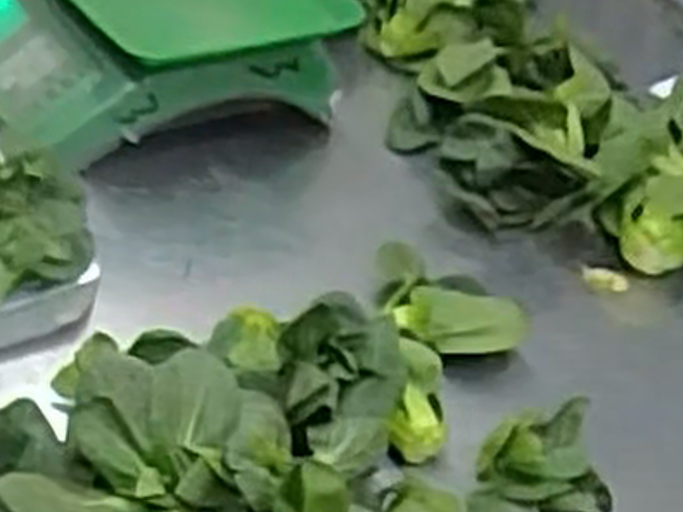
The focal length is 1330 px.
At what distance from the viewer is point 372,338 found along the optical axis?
766mm

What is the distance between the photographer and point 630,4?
59.86 inches

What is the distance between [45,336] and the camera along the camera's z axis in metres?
0.860

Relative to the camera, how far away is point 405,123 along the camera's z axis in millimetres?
1152

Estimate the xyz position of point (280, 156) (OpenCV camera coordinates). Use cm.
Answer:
(-5.2, -8.4, 111.7)

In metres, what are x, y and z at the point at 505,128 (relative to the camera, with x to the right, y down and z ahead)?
(0.124, -0.099, 1.058)

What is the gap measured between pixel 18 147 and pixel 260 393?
0.327m

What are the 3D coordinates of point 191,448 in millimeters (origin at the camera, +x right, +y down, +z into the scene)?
(-78, 99, 685)

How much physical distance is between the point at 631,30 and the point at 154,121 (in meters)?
0.698

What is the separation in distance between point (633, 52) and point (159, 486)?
1.022 m

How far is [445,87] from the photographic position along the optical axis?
1176 mm

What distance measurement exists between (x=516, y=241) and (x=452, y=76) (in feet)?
0.679

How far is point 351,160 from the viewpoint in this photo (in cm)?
112.9

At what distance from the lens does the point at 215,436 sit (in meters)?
0.702

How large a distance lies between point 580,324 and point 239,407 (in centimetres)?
37.0

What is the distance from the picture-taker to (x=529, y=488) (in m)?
0.798

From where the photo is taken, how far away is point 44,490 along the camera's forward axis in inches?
26.03

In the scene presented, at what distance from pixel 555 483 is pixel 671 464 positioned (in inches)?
4.25
